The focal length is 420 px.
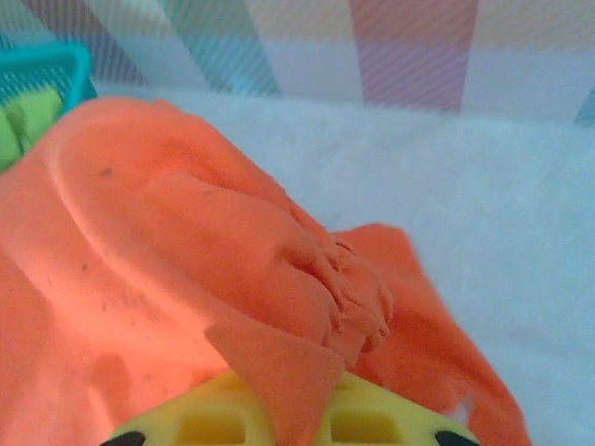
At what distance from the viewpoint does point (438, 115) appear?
385 millimetres

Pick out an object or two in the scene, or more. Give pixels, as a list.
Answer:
- gathered waistband (355, 293)

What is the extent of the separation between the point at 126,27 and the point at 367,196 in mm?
290

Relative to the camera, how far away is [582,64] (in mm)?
298

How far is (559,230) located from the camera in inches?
12.71

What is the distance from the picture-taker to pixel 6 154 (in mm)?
344

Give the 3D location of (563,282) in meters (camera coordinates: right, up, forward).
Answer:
(0.194, -0.044, 0.309)

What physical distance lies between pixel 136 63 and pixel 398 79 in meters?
0.29

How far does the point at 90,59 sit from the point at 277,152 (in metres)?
0.19

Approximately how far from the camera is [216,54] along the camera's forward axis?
408 millimetres

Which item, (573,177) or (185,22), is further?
(185,22)

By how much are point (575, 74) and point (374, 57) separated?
0.478ft

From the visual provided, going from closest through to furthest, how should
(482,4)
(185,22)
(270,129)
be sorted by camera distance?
(482,4) < (185,22) < (270,129)

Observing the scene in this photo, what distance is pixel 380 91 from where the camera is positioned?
386 millimetres

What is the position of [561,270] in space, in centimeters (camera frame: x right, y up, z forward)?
(19.4, -3.5, 31.2)

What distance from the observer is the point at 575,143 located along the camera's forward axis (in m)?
0.34

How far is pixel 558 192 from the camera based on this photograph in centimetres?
33.4

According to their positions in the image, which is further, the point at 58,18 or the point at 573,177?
the point at 58,18
